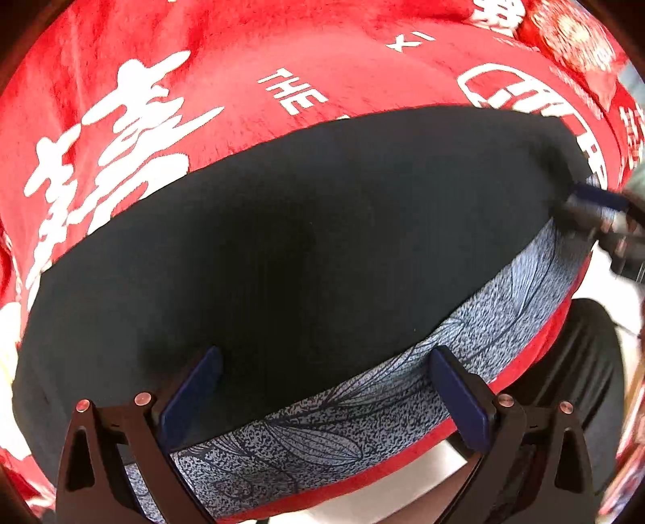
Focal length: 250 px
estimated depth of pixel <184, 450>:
9.1 cm
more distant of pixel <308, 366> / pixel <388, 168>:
pixel <388, 168>
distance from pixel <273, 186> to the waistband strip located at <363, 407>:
11.7 cm
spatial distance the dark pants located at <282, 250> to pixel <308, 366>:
5.4 cm
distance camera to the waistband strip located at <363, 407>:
10.2 cm
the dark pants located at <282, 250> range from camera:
11.4 cm
